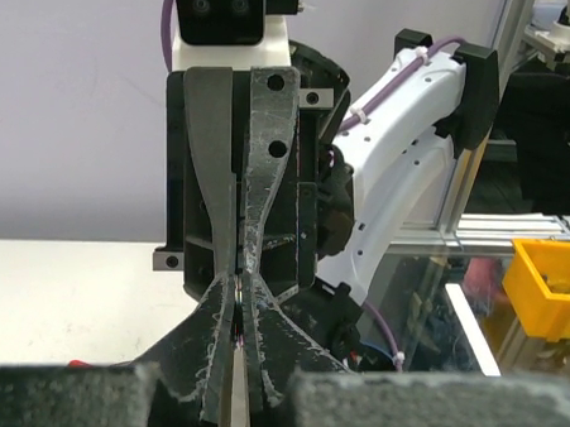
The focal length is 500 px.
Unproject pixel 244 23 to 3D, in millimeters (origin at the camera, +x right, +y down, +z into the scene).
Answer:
(-19, -89, 232)

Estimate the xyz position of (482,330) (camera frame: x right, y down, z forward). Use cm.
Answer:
(25.7, 15.3, 66.6)

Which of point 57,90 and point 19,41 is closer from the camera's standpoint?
point 19,41

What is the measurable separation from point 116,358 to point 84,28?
0.415 metres

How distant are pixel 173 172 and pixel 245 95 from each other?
49 millimetres

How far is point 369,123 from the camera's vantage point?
422mm

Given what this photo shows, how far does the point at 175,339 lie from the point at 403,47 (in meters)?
0.457

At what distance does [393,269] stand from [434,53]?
0.370 metres

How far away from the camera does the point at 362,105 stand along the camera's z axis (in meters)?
0.427

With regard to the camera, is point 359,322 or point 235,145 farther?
point 359,322

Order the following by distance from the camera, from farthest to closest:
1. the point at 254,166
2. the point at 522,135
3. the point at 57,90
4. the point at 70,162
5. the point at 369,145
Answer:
the point at 522,135 → the point at 70,162 → the point at 57,90 → the point at 369,145 → the point at 254,166

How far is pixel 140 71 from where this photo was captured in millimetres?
652

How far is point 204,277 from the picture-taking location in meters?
0.214

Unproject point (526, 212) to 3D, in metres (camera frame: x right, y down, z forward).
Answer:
(1.038, -0.002, 2.226)

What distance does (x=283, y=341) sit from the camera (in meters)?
0.092

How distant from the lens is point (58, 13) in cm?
60.0

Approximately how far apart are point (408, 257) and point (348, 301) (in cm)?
33.0

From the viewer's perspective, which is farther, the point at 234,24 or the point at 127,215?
the point at 127,215

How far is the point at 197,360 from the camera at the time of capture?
0.267ft

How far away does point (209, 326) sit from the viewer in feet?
0.323

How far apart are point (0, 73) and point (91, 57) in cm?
13.2

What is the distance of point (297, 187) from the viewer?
8.94 inches

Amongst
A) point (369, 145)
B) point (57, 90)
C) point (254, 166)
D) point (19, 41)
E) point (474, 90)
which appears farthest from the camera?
point (57, 90)
